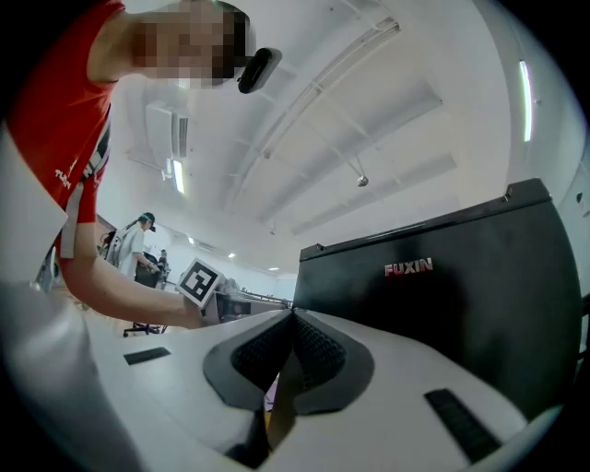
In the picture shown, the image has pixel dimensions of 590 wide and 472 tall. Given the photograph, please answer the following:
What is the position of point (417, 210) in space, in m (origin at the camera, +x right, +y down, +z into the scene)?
(3.509, -0.773, 3.169)

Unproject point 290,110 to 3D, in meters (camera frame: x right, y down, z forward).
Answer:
(-0.050, -1.856, 1.599)

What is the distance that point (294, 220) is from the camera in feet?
16.83

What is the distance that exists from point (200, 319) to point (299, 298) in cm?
17.6

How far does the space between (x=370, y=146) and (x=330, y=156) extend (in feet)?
2.67

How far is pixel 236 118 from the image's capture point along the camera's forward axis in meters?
1.87

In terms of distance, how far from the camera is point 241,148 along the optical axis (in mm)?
2458

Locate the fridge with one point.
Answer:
[478,303]

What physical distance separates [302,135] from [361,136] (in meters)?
1.07

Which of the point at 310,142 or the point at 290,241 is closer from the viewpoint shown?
the point at 310,142

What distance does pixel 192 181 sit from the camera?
3314mm

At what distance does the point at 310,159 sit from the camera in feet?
8.76

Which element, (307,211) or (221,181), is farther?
(307,211)

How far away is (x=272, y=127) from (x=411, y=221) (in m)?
4.61

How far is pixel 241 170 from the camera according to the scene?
2873 mm

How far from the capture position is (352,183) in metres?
3.14

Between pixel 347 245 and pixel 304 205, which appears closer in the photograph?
pixel 347 245

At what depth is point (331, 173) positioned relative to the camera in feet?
8.93
